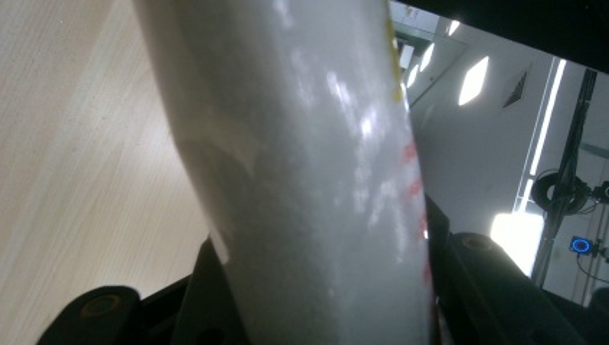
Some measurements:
Taking the point at (284, 76) as the reference, the point at (68, 256) is farther away by 20.1 cm.
Of the point at (17, 138) and the bag @ (316, 173), the camera is closer to the bag @ (316, 173).
Judging by eye, the point at (95, 191) is 26.3 cm from the camera.
The distance from the bag @ (316, 173) to the point at (68, 256) is 28.6 cm.
Out of the point at (15, 269) and the point at (151, 78), the one further from the camera is the point at (151, 78).
The actual distance between the point at (151, 78) and the point at (17, 138) is close to 13.2 cm.
The point at (553, 95) appears at a camera distance of 256.3 cm.
